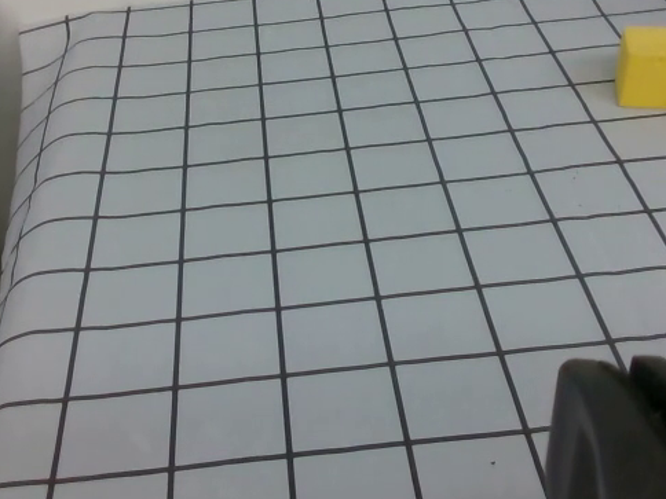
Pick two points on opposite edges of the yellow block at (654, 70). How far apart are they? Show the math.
Actual span ≈ 5.2 cm
Edge pixels: (653, 107), (656, 28)
Apparent span = √((656 - 653)² + (107 - 28)²) = 79 px
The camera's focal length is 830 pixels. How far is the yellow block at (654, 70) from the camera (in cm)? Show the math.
Distance from the camera = focal length × actual span / apparent span = 830 × 5.2 / 79 = 54.6 cm
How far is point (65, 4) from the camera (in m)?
0.690
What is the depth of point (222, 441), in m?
0.369
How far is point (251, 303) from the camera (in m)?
0.432
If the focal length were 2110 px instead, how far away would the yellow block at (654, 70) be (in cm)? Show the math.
Distance from the camera = focal length × actual span / apparent span = 2110 × 5.2 / 79 = 138.9 cm
